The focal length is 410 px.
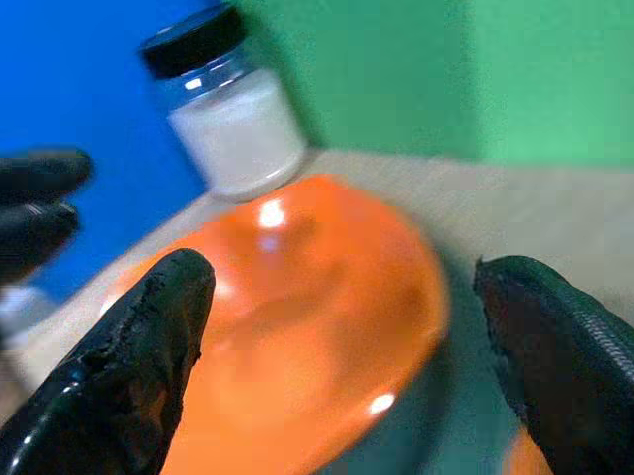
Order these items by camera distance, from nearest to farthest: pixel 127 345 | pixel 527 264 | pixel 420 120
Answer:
pixel 127 345
pixel 527 264
pixel 420 120

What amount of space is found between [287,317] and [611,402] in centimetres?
21.2

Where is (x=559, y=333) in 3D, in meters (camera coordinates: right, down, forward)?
(0.042, 0.017, 0.070)

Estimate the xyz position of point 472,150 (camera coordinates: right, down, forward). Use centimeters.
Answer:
(12.3, -6.9, 32.1)

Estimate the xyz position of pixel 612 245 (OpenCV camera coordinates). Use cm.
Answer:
(16.6, 0.4, 22.7)

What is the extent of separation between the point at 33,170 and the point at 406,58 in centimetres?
25.2

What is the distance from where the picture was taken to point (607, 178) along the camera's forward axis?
26.4cm

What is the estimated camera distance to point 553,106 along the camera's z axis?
0.850 feet

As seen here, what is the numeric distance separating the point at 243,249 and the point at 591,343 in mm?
239

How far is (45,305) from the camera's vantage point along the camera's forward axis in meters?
0.394

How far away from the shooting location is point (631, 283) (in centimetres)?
20.8

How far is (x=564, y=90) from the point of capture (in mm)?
249

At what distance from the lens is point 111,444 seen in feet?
0.198

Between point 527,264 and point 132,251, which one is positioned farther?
point 132,251

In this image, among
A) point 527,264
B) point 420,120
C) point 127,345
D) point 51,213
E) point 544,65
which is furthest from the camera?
point 420,120

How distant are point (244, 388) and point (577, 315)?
0.198 meters

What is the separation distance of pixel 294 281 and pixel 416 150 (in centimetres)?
17.0

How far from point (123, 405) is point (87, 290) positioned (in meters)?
0.392

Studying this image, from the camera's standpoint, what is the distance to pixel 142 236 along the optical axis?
1.433 ft

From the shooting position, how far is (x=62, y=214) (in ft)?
0.590

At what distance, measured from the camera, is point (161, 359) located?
7.0cm

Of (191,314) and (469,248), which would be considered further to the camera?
(469,248)

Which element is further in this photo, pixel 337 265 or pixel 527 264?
pixel 337 265
